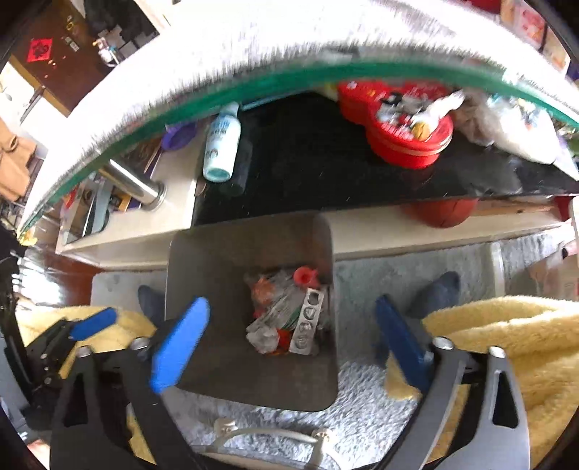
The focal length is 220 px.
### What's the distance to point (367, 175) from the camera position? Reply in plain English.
Point (367, 175) lies at roughly 9.1 in from the camera.

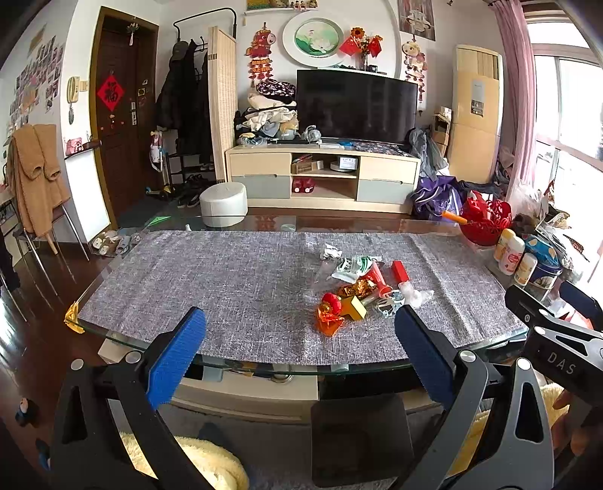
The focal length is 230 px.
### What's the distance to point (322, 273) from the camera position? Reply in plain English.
Point (322, 273) lies at roughly 19.2 in from the camera.

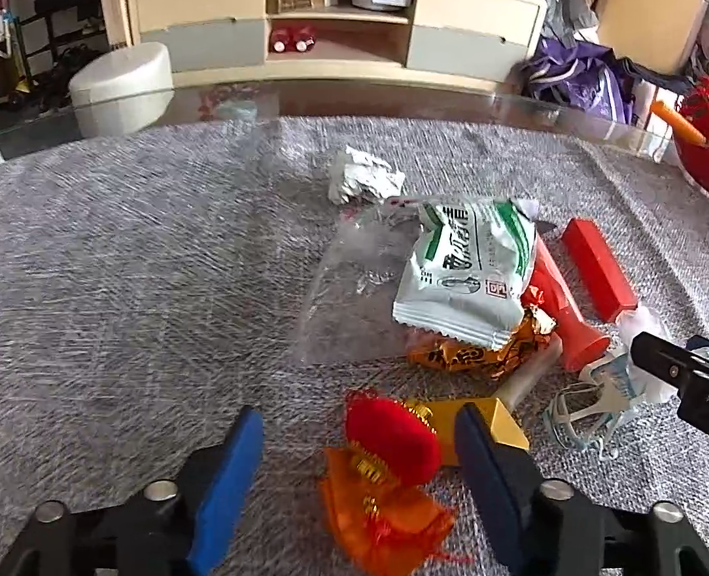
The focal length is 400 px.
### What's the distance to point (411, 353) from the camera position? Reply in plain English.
Point (411, 353) lies at roughly 7.2 in from the camera.

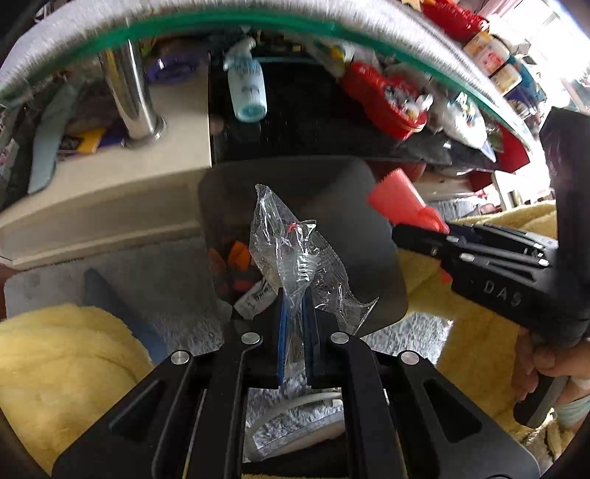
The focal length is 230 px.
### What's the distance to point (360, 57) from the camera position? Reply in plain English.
Point (360, 57) lies at roughly 13.0 in from the camera.

